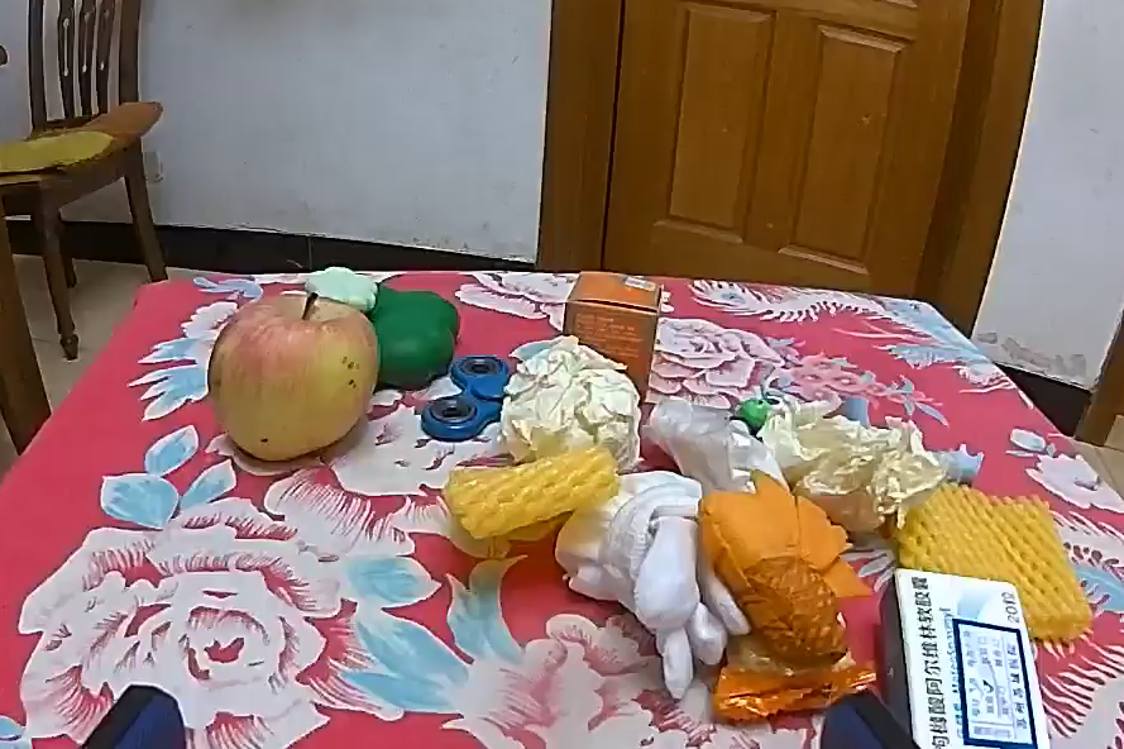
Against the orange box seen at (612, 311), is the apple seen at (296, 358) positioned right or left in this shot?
left
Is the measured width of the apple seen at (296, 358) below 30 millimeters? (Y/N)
N
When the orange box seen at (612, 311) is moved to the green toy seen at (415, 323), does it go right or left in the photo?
left
